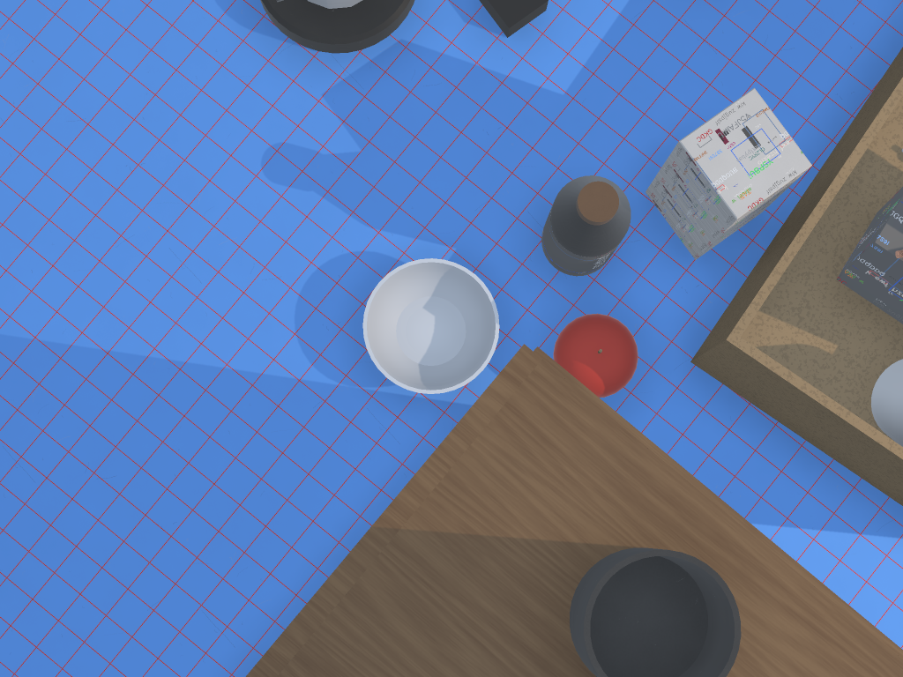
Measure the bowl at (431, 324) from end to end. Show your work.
True size: about 10.7 cm
Edges: (431, 258), (431, 393)
Size in pixels = 393 - 258 = 135 px
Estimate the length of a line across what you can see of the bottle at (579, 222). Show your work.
True size: about 5.7 cm
Edges: (551, 209), (619, 242)
Size in pixels = sqrt((619 - 551)^2 + (242 - 209)^2) = 76 px
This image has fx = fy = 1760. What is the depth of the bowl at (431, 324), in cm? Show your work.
Distance = focal length * true size / size in pixels = 1760 * 10.7 / 135 = 139.5 cm
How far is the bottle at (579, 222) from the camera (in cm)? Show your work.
Distance = focal length * true size / size in pixels = 1760 * 5.7 / 76 = 132.0 cm
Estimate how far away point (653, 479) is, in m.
0.923
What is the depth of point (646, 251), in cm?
144.1
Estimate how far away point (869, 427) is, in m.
1.258
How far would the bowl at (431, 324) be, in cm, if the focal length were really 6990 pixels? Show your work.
Distance = focal length * true size / size in pixels = 6990 * 10.7 / 135 = 554.0 cm
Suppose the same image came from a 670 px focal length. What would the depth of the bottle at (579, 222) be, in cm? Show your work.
Distance = focal length * true size / size in pixels = 670 * 5.7 / 76 = 50.2 cm
